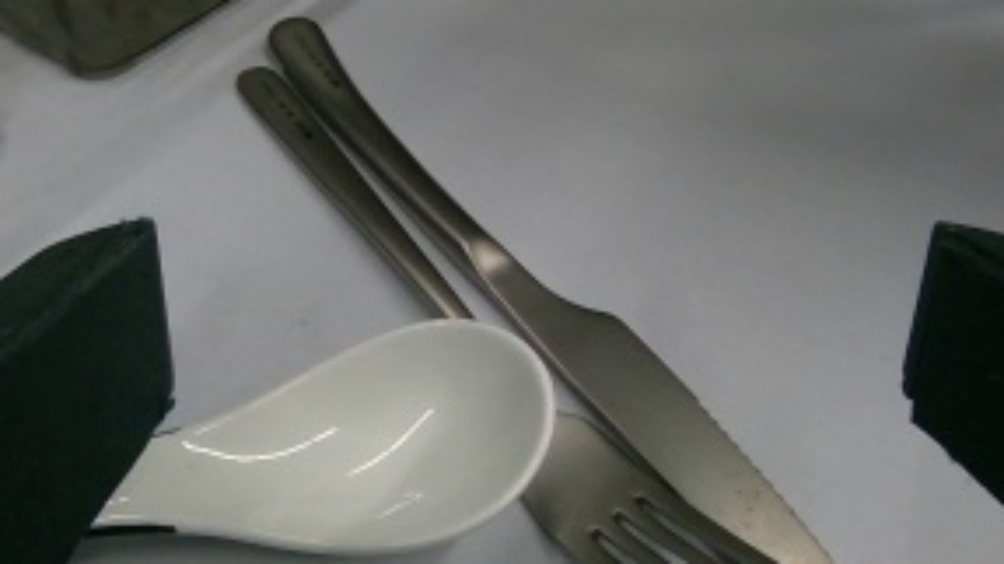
- Say how far the white spoon located at 383,450 is from the fork located at 606,506.
A. 4.0 inches
B. 1.7 inches
C. 6.0 inches
D. 2.6 inches
- B.
- Hey, how wide's the white spoon?
A. 0.8 inches
B. 2.3 inches
C. 1.4 inches
- C.
- What is the real-world size of the white spoon at its longest?
A. 2.6 inches
B. 1.3 inches
- A.
- Of the knife located at 589,345 and the fork located at 606,506, which is a longer way from the camera?
A. the knife
B. the fork
- A.
